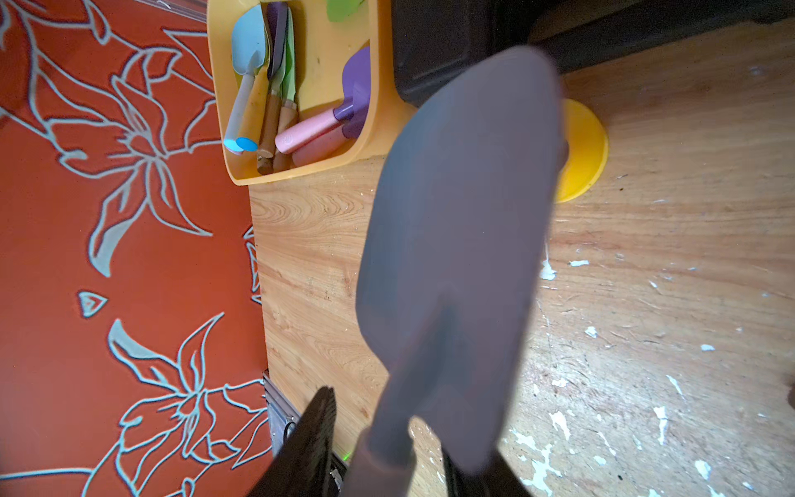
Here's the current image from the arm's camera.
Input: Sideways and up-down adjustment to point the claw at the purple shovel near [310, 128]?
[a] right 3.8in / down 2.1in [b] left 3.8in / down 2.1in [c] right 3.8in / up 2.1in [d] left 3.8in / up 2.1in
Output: d
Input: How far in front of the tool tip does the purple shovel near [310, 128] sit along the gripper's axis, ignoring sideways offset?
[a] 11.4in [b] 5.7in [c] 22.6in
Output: a
